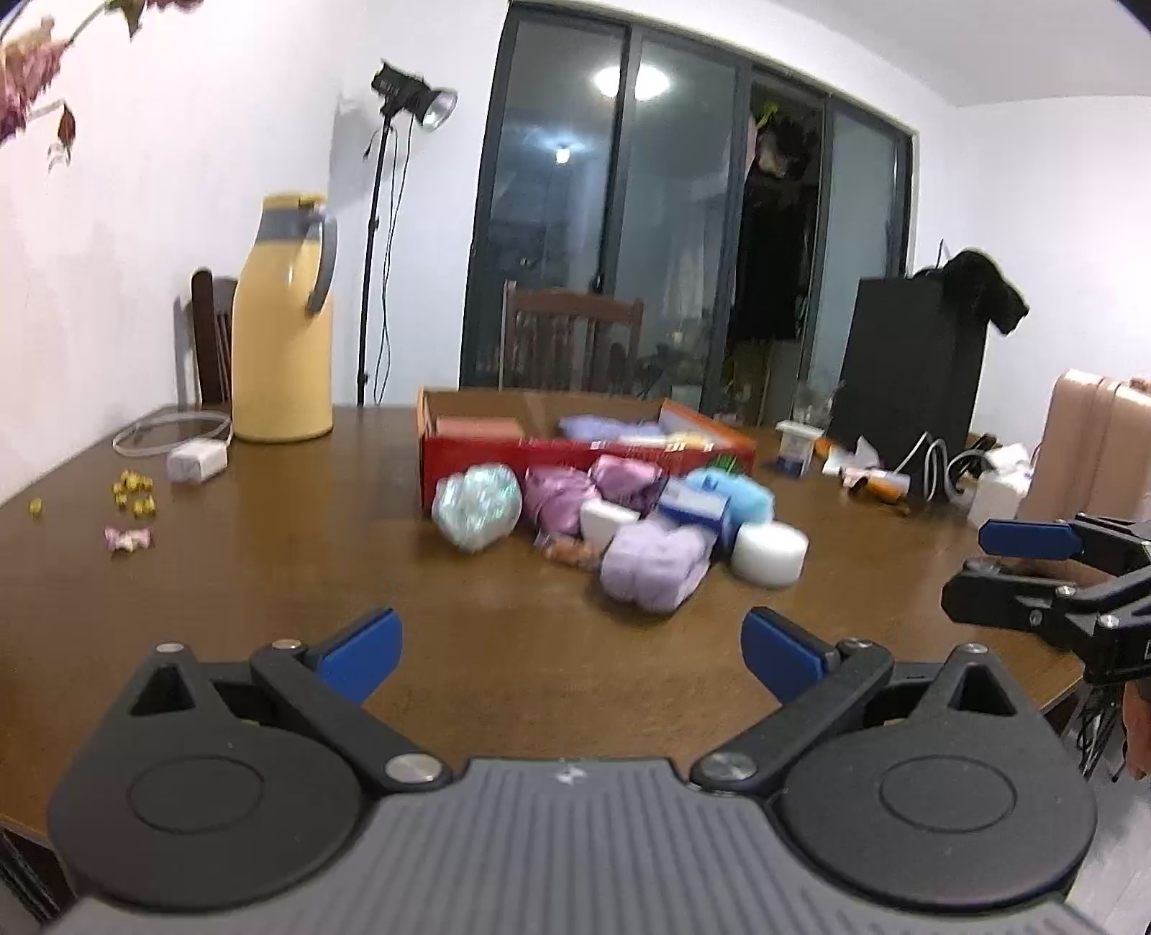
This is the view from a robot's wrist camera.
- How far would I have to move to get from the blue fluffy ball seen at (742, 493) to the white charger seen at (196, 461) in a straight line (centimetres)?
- I get 51.1cm.
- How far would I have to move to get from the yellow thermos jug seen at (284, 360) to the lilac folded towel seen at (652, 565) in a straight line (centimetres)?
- I get 49.4cm.
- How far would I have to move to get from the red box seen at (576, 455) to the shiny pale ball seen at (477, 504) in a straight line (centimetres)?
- I get 11.8cm.
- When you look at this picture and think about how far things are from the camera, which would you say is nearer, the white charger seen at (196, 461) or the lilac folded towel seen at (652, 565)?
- That's the lilac folded towel.
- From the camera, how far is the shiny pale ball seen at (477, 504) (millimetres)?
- The depth is 383mm.
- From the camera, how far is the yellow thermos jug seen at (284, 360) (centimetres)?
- It's 56.3cm away.
